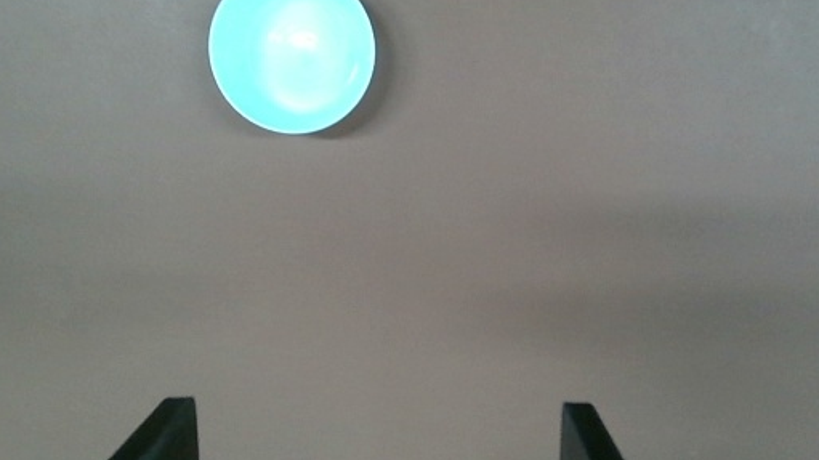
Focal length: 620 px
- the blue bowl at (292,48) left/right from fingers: 3.6in to the left
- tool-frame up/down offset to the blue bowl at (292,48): 5.2in up
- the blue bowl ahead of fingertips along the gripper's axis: 13.4in
